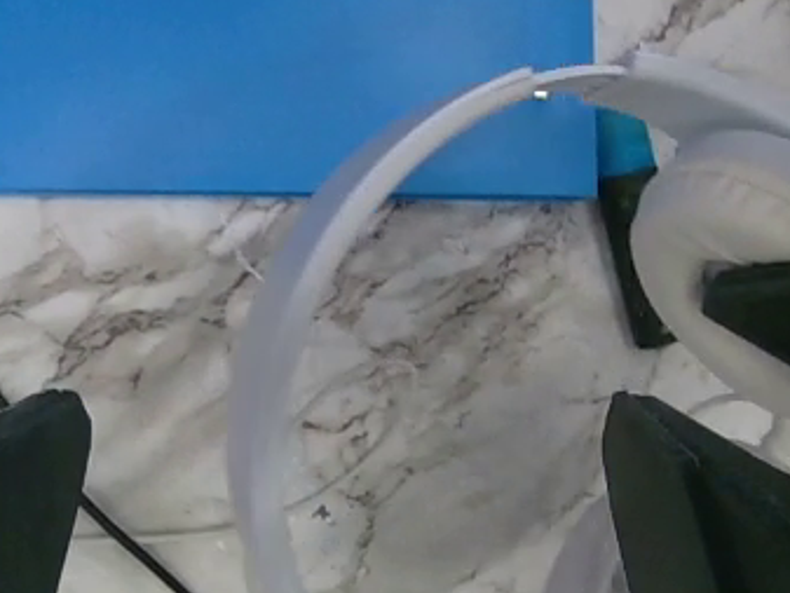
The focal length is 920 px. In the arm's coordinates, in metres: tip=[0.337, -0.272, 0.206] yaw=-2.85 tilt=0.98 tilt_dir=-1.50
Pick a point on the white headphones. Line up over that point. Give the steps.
White headphones: pixel (765, 181)
Where the gripper would land: (202, 387)
Error right in the picture ~ 0.113 m
Error up in the picture ~ 0.052 m
Picture right, in the arm's axes = (cos(yaw), sin(yaw)) = (cos(-2.85), sin(-2.85)) = (-0.958, -0.287)
Picture up, in the arm's axes = (-sin(yaw), cos(yaw)) = (0.287, -0.958)
Move = error right * picture right + error up * picture up = 0.113 * (-0.958, -0.287) + 0.052 * (0.287, -0.958) = (-0.093, -0.082) m
Target = tip + move = (0.337, -0.272) + (-0.093, -0.082) = (0.244, -0.354) m
Distance to move = sqrt((-0.093)**2 + (-0.082)**2) = 0.124 m
Lined up before the move (within 0.02 m)? 0.124 >= 0.02, so no
